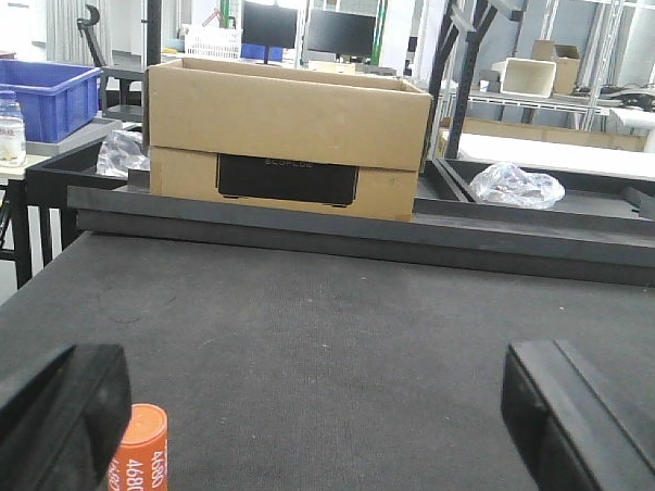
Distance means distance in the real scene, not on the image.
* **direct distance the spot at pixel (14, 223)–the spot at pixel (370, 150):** 998 mm.
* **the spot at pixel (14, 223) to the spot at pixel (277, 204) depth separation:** 435 mm.
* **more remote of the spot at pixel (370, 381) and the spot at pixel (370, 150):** The spot at pixel (370, 150).
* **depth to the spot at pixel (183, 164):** 900 mm.
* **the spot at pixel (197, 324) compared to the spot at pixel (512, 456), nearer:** The spot at pixel (512, 456).
